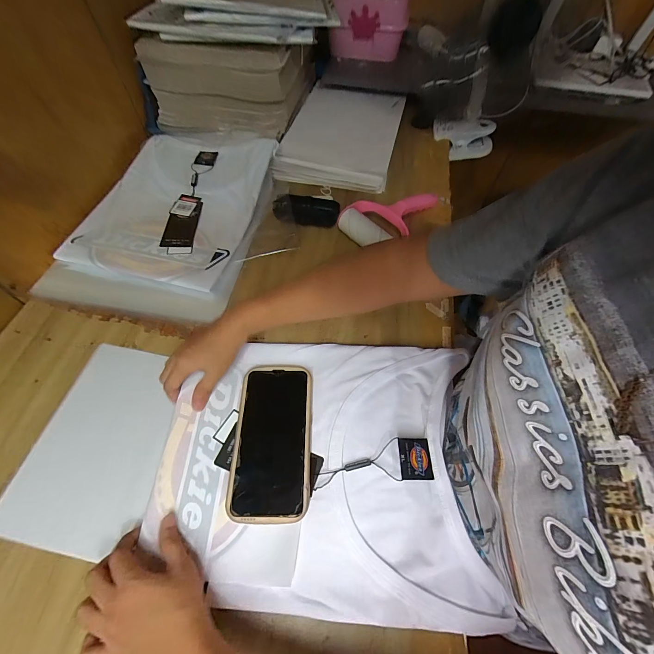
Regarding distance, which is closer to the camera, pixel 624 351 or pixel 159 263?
pixel 624 351

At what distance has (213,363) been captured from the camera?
352mm

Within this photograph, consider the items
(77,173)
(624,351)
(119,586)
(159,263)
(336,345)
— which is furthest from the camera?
(77,173)

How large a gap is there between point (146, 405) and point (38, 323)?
211 millimetres

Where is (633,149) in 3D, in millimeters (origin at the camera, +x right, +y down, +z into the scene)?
(168, -97, 171)

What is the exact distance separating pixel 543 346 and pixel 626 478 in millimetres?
75

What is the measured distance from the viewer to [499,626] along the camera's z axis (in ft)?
0.853

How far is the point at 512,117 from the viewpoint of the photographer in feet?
2.198

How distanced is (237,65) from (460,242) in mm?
542

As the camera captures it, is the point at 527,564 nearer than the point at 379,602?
Yes

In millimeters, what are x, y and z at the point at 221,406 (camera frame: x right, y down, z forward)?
(-124, 93, 365)

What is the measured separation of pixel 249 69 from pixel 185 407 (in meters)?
0.576

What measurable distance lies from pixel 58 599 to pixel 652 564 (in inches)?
17.37

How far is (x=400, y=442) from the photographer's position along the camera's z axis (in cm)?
32.8

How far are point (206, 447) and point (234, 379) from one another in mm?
83

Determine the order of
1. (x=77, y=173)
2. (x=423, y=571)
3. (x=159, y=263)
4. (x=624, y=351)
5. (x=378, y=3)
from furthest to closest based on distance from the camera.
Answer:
1. (x=378, y=3)
2. (x=77, y=173)
3. (x=159, y=263)
4. (x=423, y=571)
5. (x=624, y=351)

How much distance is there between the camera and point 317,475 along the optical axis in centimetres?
32.8

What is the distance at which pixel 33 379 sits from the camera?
39.4 cm

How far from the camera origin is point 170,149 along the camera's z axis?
59.8 cm

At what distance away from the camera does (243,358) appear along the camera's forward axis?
0.398 m

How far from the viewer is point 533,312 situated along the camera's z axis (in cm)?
20.1

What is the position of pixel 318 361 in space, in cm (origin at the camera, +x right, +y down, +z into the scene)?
(-1.0, 4.4, 39.6)
